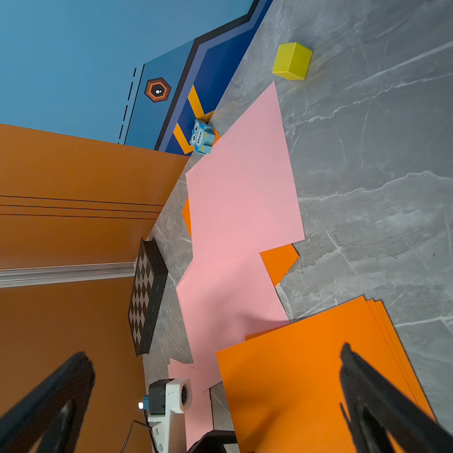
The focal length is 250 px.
1. Please work out how wide the small yellow cube is. I need it in inches. Tell me briefly.
Maybe 1.6 inches.
2. I'd like the distance from the camera to the small yellow cube. I need it in inches. Tell me briefly.
The camera is 11.5 inches from the small yellow cube.
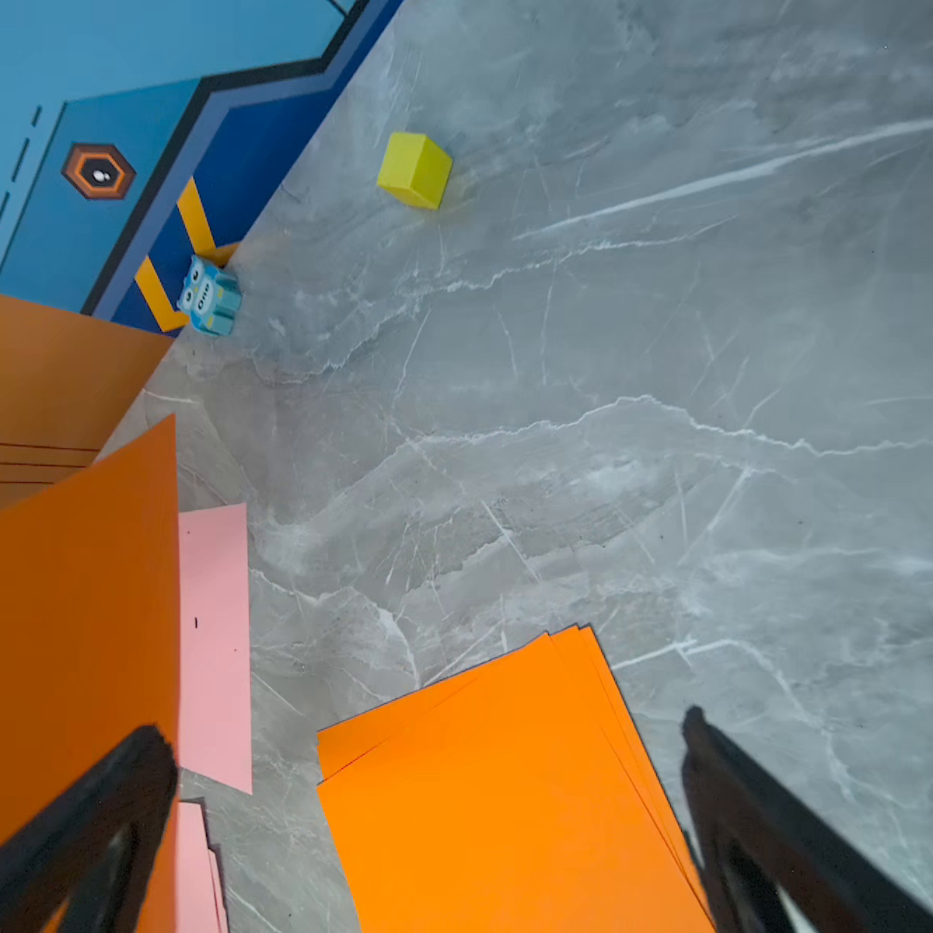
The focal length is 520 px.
3. I'd like the distance from the camera to the little blue toy. I need it in inches. Tell me briefly.
The camera is 17.9 inches from the little blue toy.
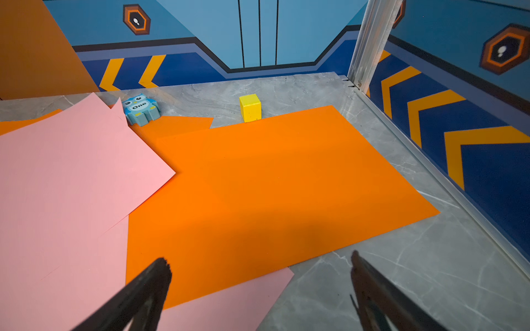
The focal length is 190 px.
4. I'd like the distance from the camera to the small yellow cube. I need it in inches. Tell me briefly.
The camera is 11.6 inches from the small yellow cube.
